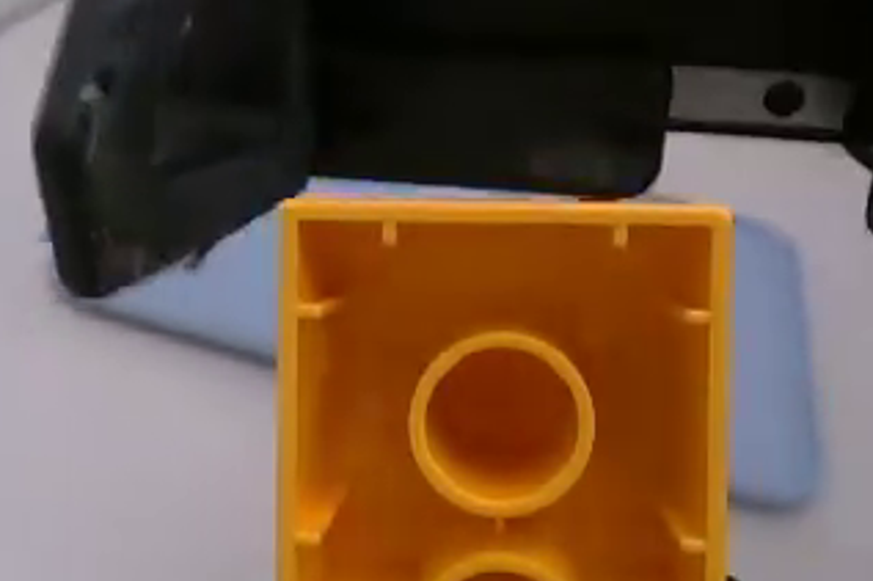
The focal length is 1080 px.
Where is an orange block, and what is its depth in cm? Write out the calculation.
Pixel: (505, 367)
Opposite edges: (278, 549), (721, 557)
Size in the image = √((721 − 278)² + (557 − 549)²) = 443 px
Physical size ≈ 3.4 cm
Depth = focal length × physical size / size in the image = 1080 × 3.4 / 443 = 8.3 cm
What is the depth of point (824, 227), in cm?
76.6
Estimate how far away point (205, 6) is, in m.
0.106
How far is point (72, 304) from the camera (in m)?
0.506
